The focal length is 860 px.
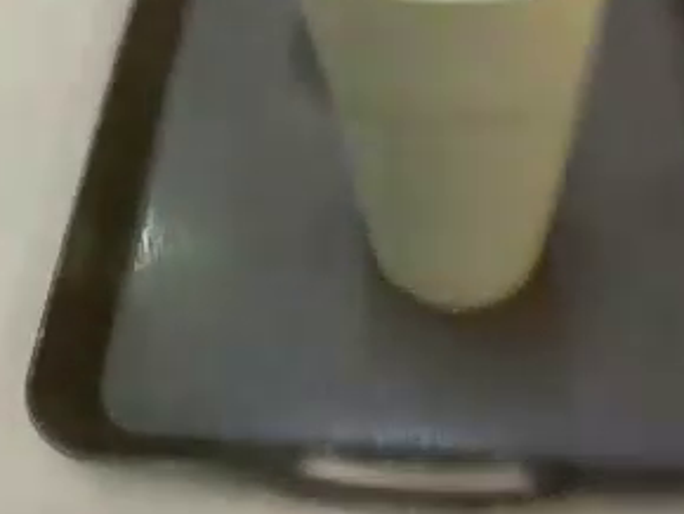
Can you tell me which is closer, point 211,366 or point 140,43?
point 211,366

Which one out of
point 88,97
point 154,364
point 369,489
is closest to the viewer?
point 369,489

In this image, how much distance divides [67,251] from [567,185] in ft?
0.661

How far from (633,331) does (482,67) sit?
0.147 m

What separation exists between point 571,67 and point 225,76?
0.719 feet

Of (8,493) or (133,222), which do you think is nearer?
(8,493)

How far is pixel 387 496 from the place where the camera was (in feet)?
0.922

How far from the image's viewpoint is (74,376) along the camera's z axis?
1.012 ft

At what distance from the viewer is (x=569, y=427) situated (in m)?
0.286

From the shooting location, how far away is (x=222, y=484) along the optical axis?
0.962ft

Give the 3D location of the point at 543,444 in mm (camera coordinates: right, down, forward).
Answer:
(70, 62, 284)

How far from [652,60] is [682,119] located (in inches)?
1.40

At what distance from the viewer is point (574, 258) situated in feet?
1.056

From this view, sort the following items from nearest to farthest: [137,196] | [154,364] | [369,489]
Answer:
1. [369,489]
2. [154,364]
3. [137,196]

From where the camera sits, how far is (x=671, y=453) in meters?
0.276

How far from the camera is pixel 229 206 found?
356mm

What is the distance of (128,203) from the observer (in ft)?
1.174

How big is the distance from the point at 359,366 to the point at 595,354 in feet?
0.283

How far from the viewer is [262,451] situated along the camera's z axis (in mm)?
292

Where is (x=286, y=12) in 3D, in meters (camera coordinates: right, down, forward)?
(-0.025, -0.122, 0.415)

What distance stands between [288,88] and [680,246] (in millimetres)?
184

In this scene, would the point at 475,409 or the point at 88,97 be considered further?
the point at 88,97

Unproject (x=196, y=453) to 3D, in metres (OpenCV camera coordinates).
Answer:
(-0.050, 0.069, 0.289)
